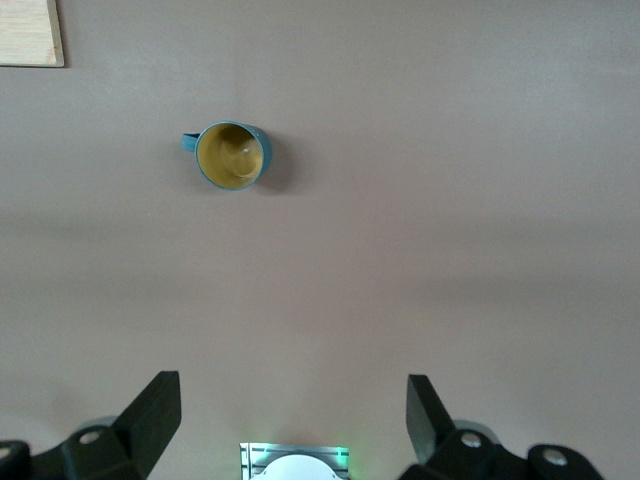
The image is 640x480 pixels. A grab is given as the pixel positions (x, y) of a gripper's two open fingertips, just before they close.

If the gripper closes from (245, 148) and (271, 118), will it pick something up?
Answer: Yes

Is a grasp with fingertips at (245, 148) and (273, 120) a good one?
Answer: Yes

